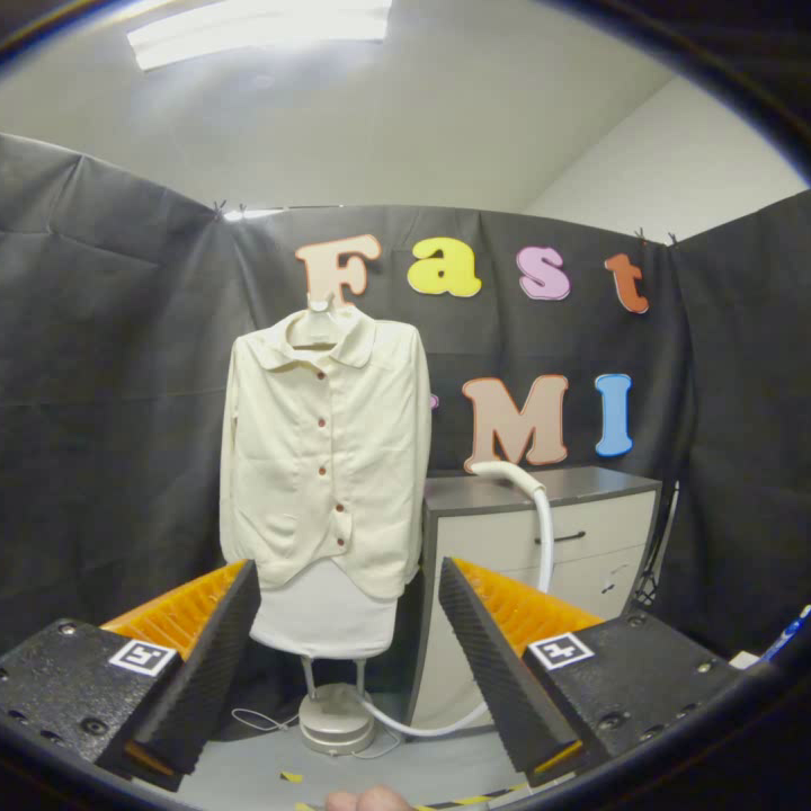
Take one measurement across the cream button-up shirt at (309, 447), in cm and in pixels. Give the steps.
Physical span ≈ 41.5 cm
Endpoints: (222, 440), (427, 458)
Apparent span = √((427 - 222)² + (458 - 440)²) = 206 px
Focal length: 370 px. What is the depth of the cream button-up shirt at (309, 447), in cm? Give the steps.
Depth = focal length · physical span / apparent span = 370 · 41.5 / 206 = 74.5 cm
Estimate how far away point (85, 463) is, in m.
0.584
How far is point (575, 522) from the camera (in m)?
0.597
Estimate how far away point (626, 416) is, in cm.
98.8
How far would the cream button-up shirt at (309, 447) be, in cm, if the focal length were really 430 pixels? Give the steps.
Depth = focal length · physical span / apparent span = 430 · 41.5 / 206 = 86.6 cm
